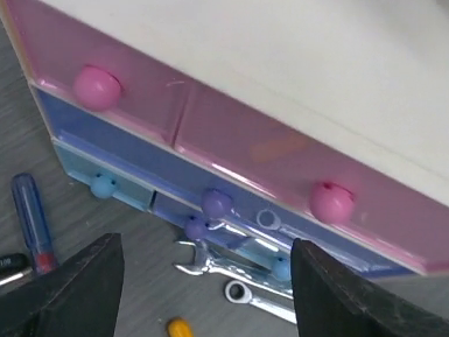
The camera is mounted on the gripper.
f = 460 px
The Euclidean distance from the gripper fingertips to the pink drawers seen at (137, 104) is 8 cm.
